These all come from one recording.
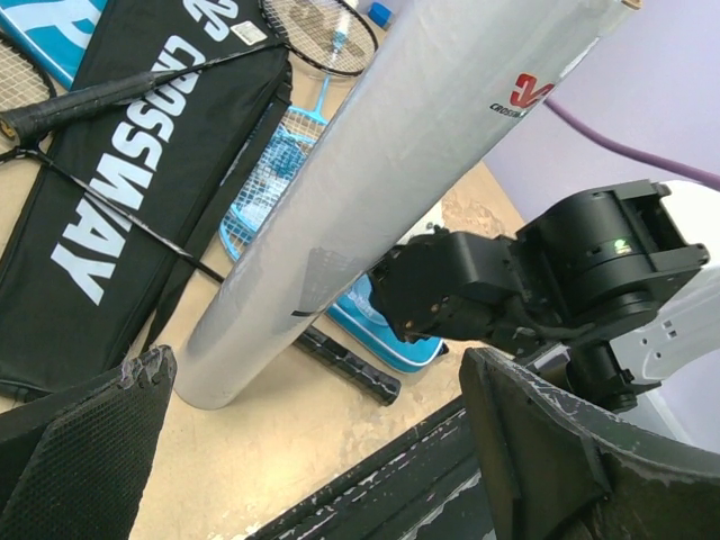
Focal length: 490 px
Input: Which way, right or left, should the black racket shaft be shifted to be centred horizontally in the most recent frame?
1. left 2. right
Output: 2
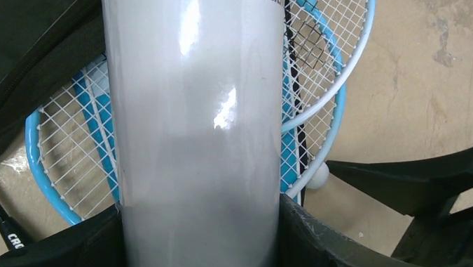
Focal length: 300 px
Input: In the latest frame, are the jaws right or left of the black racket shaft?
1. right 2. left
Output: 1
